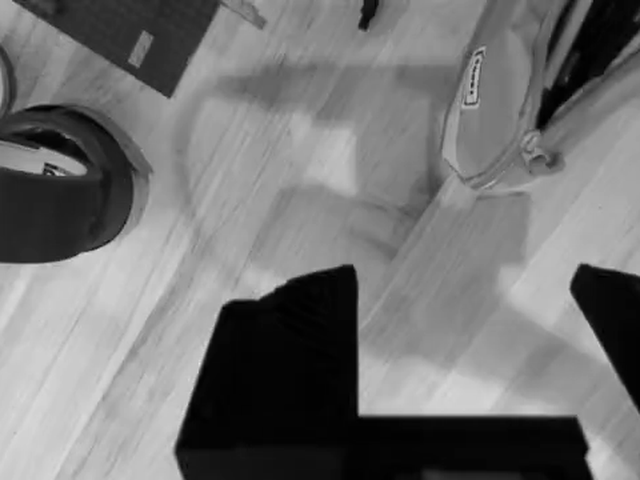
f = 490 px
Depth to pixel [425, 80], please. About 34.6 cm.
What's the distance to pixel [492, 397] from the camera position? Somewhere near 39.0 cm.
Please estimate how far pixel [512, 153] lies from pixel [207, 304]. approx 25.2 cm
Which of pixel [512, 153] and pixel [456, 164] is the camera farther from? Pixel [456, 164] is further.
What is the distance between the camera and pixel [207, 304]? I'd estimate 39.0 cm.
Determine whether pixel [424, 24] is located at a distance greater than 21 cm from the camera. Yep.
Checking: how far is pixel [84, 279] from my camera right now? It's 39.3 cm away.
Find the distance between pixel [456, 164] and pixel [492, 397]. I'd say 19.7 cm.
